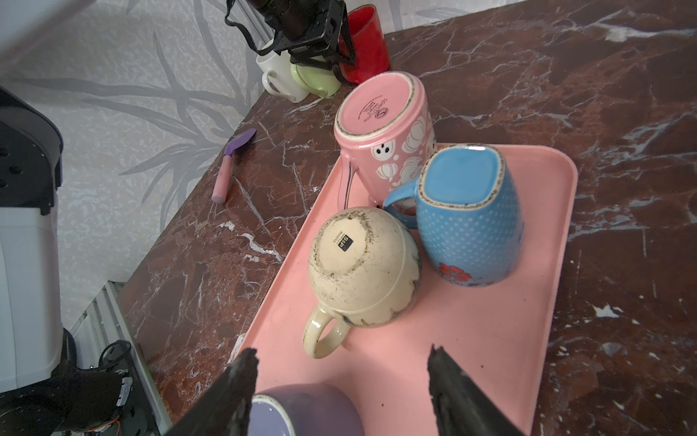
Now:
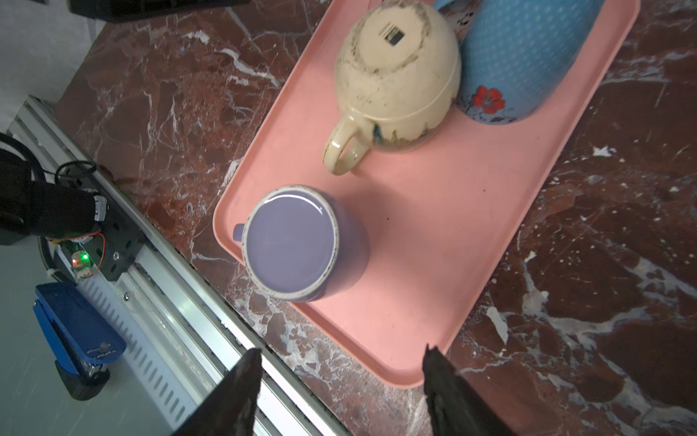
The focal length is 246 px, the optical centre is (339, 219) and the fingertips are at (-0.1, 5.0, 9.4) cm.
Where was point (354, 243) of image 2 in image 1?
out of view
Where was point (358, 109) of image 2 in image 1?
[325, 302]
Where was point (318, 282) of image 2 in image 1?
out of view
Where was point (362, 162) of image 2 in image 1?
[350, 335]
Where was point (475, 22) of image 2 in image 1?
[417, 218]
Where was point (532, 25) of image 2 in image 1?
[455, 228]
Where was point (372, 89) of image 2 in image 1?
[331, 289]
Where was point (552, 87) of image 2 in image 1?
[513, 255]
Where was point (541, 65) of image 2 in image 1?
[483, 250]
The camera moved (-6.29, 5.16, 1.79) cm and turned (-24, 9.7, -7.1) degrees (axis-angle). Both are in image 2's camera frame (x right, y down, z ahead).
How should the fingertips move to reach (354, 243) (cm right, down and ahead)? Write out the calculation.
Same point in image 1: out of view, so can't triangulate
Depth by eye ≈ 19.2 cm
Right of the camera ≈ 1.2 cm
Down from the camera ≈ 1.7 cm
Offset = (right, down, depth) - fingertips = (1.2, 1.7, 19.2) - (-0.1, 5.0, 9.4) = (1.3, -3.3, 9.8) cm
Is that point where the fingertips would close? no
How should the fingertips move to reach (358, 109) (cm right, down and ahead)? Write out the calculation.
Same point in image 1: (325, 302)
Lens distortion: small, but non-square pixels can throw off triangulation
Depth by eye ≈ 18.6 cm
Right of the camera ≈ 1.4 cm
Down from the camera ≈ -7.8 cm
Offset = (right, down, depth) - fingertips = (1.4, -7.8, 18.6) - (-0.1, 5.0, 9.4) = (1.5, -12.8, 9.2) cm
Is that point where the fingertips would close? no
